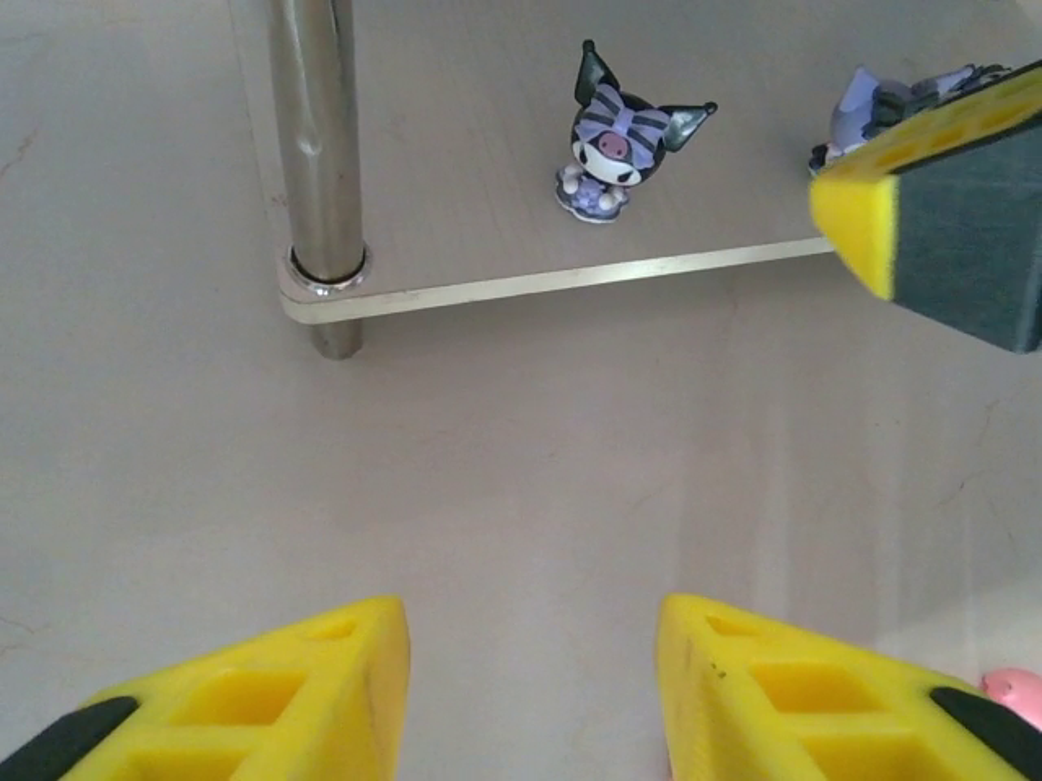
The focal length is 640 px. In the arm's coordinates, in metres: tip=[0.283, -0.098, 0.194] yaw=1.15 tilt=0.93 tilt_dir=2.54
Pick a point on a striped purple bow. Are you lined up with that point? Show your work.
Striped purple bow: at (642, 129)
Spot straight below the gripper: (428, 676)
Gap right in the image ~ 0.055 m
Gap up in the image ~ 0.175 m
Image right, in the arm's axes = (cos(yaw), sin(yaw)) = (cos(1.15), sin(1.15)) = (0.408, 0.913)
Image up, in the arm's axes = (-sin(yaw), cos(yaw)) = (-0.913, 0.408)
Move = gap right * image right + gap up * image up = 0.055 * (0.408, 0.913) + 0.175 * (-0.913, 0.408) = (-0.137, 0.122) m
Goal = tip + move = (0.283, -0.098) + (-0.137, 0.122) = (0.146, 0.024) m
Length of the move = sqrt((-0.137)**2 + 0.122**2) = 0.183 m
Lined up (within 0.02 m)? 0.183 >= 0.02, so no
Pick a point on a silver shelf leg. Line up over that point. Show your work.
Silver shelf leg: at (313, 33)
Spot straight below the gripper: (428, 676)
Gap right in the image ~ -0.049 m
Gap up in the image ~ 0.128 m
Image right, in the arm's axes = (cos(yaw), sin(yaw)) = (cos(1.15), sin(1.15)) = (0.408, 0.913)
Image up, in the arm's axes = (-sin(yaw), cos(yaw)) = (-0.913, 0.408)
Move = gap right * image right + gap up * image up = -0.049 * (0.408, 0.913) + 0.128 * (-0.913, 0.408) = (-0.137, 0.007) m
Goal = tip + move = (0.283, -0.098) + (-0.137, 0.007) = (0.146, -0.091) m
Length of the move = sqrt((-0.137)**2 + 0.007**2) = 0.137 m
Lined up to begin with (within 0.02 m)? 0.137 >= 0.02, so no
